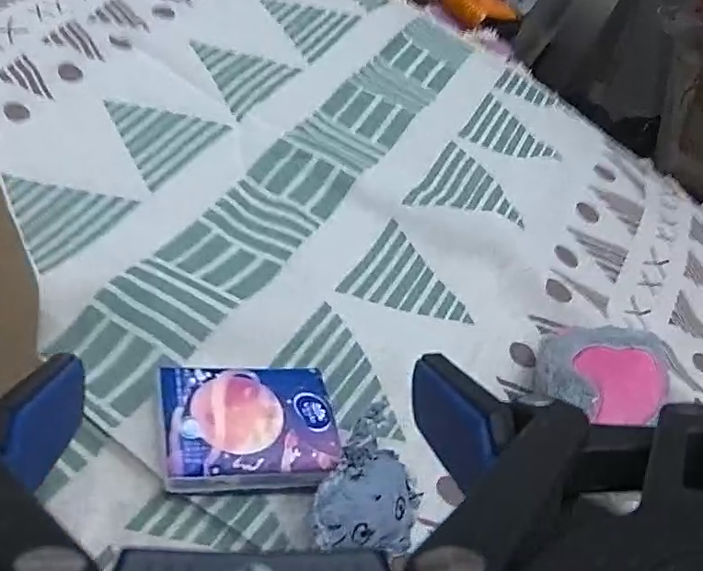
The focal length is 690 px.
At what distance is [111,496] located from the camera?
255 mm

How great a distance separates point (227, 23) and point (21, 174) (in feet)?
0.631

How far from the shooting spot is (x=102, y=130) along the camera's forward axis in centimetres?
37.1

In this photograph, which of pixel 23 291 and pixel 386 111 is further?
pixel 386 111

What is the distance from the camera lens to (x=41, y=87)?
376 mm

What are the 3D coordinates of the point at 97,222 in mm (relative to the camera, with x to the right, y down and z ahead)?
(-131, -32, 336)

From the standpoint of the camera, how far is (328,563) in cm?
6.5

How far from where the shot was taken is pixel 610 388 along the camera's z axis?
29.3cm

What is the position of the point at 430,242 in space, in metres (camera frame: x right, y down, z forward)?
(0.044, -0.024, 0.382)

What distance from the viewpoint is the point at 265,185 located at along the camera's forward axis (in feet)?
1.243

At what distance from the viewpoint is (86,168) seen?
0.353 m

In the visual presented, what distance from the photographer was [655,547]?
6.5 cm

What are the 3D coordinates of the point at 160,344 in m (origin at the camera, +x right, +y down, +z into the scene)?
(-0.085, 0.027, 0.299)

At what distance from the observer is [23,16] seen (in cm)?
40.0

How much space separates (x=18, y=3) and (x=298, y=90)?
0.682 feet

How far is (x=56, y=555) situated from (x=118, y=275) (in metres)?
0.271

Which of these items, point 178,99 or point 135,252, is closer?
point 135,252

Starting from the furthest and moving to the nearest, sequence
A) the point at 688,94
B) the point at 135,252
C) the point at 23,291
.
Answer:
the point at 688,94 → the point at 135,252 → the point at 23,291

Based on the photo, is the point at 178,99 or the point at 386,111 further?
the point at 386,111

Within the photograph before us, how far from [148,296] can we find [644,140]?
76.4 centimetres

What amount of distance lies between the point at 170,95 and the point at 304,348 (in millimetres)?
191

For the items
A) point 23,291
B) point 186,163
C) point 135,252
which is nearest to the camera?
point 23,291

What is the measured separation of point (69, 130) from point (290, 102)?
14.0cm
